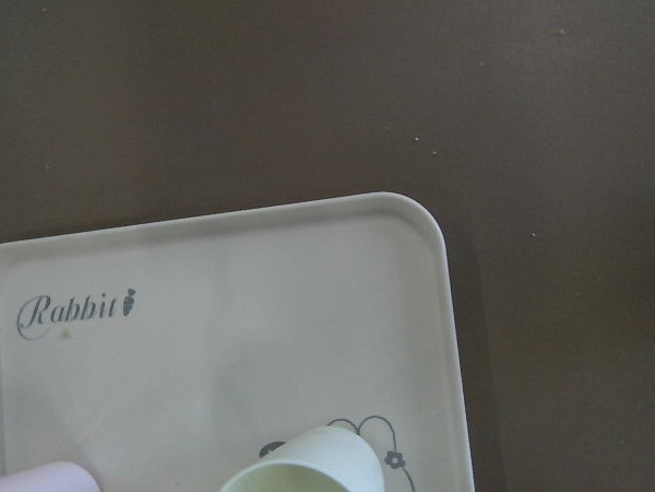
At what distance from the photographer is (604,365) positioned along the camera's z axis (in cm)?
25.9

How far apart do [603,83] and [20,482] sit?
1.257ft

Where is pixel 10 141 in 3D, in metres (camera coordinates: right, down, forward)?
(-0.216, -0.071, 0.346)

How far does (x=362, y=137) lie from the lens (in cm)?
29.3

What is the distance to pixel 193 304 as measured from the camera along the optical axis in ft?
1.01

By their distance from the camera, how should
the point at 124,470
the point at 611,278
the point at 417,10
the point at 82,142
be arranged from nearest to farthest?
the point at 611,278
the point at 417,10
the point at 124,470
the point at 82,142

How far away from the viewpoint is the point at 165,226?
0.31m

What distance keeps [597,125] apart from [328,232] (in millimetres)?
157

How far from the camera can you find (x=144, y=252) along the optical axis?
0.32m

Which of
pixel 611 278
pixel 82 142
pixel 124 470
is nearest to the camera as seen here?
pixel 611 278

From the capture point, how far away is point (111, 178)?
32.7 centimetres

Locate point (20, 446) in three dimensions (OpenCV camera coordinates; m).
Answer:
(-0.198, 0.129, 0.329)

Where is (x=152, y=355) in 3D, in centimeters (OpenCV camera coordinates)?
(-10.7, 6.7, 31.2)

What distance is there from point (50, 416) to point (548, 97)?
14.00 inches

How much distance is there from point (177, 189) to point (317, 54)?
120 millimetres

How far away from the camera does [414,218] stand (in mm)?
278

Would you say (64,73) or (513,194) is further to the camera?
(64,73)

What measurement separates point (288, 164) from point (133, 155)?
104mm

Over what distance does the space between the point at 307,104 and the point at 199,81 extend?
73 millimetres

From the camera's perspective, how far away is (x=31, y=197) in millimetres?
339

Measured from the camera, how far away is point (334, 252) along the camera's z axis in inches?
11.47

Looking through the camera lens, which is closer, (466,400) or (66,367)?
(466,400)

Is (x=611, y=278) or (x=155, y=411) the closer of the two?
(x=611, y=278)
